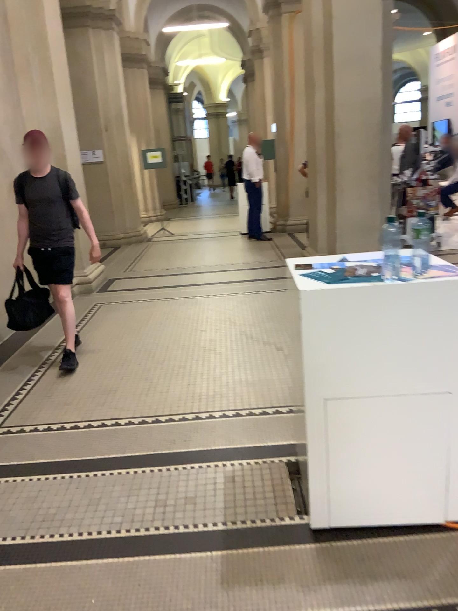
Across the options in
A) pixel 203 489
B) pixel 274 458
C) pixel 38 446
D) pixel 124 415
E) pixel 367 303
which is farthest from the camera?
pixel 124 415

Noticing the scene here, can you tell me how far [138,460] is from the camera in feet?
8.51

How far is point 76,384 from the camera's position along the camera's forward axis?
3566 millimetres

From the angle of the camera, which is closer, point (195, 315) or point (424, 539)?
point (424, 539)

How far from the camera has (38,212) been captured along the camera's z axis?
3820 mm

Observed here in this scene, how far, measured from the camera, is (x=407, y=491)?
6.27ft

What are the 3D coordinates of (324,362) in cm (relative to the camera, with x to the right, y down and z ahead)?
(34, 23, 179)

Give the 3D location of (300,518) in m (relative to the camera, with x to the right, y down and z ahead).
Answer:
(0.30, 0.90, 2.09)

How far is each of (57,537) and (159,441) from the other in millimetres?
772

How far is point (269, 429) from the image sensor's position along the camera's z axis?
2779 mm

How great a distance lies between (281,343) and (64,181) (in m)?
2.09

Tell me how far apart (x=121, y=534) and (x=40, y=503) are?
1.60 feet

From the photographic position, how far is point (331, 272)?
1.93 metres

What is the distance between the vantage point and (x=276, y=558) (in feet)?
6.24

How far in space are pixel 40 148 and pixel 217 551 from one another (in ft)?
10.1

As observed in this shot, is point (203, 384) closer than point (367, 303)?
No

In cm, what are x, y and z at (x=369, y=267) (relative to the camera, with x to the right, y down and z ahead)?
(55, -12, 196)

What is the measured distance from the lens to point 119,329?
4.63 m

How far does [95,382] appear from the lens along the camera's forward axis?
3582 millimetres

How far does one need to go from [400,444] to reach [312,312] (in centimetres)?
60

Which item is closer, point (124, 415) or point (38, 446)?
point (38, 446)

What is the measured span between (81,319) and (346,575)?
3.73 metres

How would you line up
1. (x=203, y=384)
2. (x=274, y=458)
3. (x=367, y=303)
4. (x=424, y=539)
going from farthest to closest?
(x=203, y=384)
(x=274, y=458)
(x=424, y=539)
(x=367, y=303)
